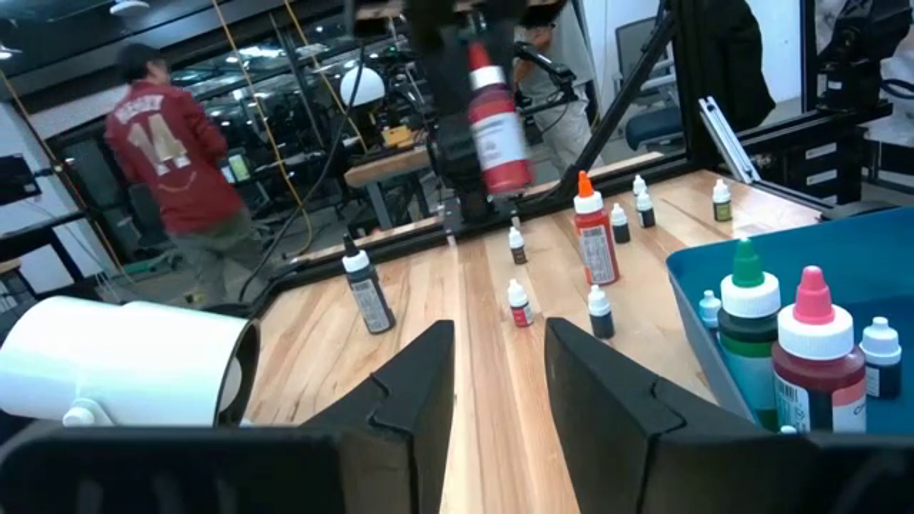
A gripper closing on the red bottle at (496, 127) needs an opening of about 3 cm.
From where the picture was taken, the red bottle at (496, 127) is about 35 cm away.
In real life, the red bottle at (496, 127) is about 12 cm long.
